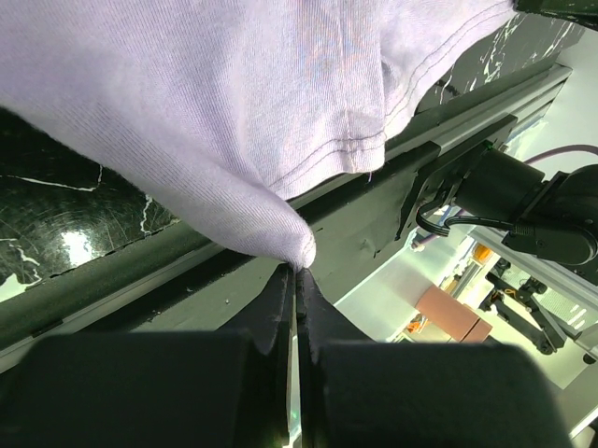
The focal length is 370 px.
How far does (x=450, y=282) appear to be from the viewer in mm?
1010

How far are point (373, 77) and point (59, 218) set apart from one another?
0.368 feet

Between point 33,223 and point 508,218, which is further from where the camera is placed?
point 508,218

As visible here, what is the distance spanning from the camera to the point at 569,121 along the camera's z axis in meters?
0.543

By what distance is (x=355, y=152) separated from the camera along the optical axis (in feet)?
0.518

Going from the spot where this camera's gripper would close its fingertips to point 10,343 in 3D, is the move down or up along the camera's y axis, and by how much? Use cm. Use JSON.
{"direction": "down", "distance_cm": 2.2}

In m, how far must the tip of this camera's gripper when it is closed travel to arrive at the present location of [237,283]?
0.046

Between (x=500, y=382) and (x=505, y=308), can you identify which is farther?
(x=505, y=308)

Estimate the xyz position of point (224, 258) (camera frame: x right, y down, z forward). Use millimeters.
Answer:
(-37, 15, 178)

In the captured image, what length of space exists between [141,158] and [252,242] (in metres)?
0.047

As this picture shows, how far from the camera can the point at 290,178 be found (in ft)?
0.505

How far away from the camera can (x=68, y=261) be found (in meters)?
0.108

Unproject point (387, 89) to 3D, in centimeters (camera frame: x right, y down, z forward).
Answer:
(3.5, -5.7, 14.8)

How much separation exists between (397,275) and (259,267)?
300 mm

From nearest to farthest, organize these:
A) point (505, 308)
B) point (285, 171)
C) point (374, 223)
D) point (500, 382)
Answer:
1. point (500, 382)
2. point (285, 171)
3. point (374, 223)
4. point (505, 308)

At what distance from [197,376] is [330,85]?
0.401 feet

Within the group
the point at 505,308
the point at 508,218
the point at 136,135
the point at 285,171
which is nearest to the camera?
the point at 136,135

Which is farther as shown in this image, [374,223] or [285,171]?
[374,223]

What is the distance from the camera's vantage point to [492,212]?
32.1 cm

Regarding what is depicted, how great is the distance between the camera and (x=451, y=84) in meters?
0.236

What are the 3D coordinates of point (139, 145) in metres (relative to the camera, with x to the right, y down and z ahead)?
(-0.039, -0.020, 0.087)

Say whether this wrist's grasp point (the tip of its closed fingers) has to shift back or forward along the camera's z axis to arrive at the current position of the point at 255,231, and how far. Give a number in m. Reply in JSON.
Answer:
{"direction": "back", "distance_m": 0.029}

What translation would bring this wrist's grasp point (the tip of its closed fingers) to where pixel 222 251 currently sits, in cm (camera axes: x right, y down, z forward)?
(-3.6, -0.7, 3.1)

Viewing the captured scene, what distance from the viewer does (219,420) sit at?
0.030 m

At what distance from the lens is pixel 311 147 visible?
0.492ft

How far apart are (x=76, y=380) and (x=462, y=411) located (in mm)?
33
